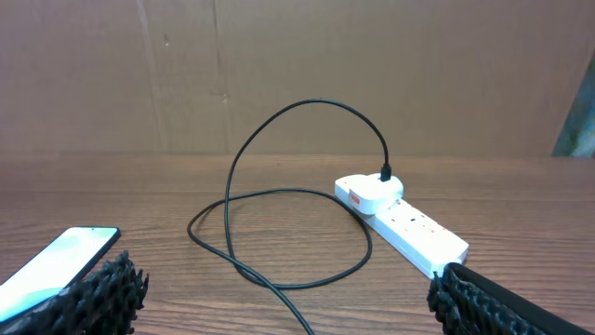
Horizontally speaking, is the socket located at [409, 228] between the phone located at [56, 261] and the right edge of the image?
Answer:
Yes.
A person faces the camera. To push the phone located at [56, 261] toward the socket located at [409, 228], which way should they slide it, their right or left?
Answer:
Left.
